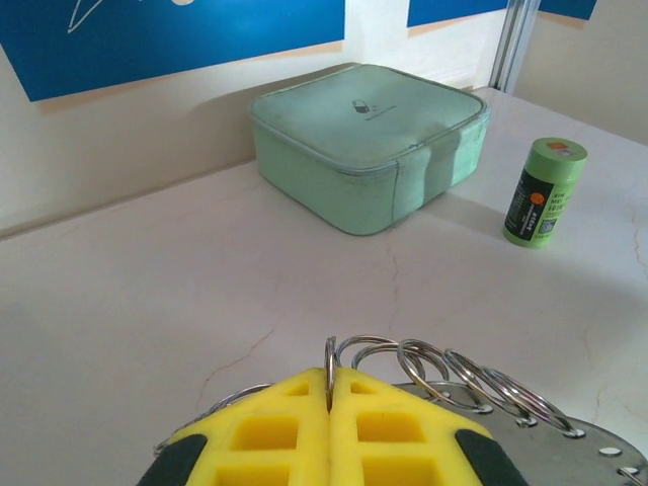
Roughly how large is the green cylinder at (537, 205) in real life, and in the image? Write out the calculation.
True size: about 11.4 cm
Edges: (522, 245), (564, 139)
Size in pixels = sqrt((564 - 522)^2 + (245 - 139)^2) = 114 px
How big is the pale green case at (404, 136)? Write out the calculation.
True size: about 28.7 cm
Edges: (268, 180), (487, 110)
Size in pixels = sqrt((487 - 268)^2 + (180 - 110)^2) = 230 px
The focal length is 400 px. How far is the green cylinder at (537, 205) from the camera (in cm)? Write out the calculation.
Depth = focal length * true size / size in pixels = 400 * 11.4 / 114 = 40.0 cm
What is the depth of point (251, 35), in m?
0.519
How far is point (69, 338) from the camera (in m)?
0.348
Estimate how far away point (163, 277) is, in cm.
40.3
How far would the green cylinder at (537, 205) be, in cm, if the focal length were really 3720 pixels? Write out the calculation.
Depth = focal length * true size / size in pixels = 3720 * 11.4 / 114 = 372.0 cm
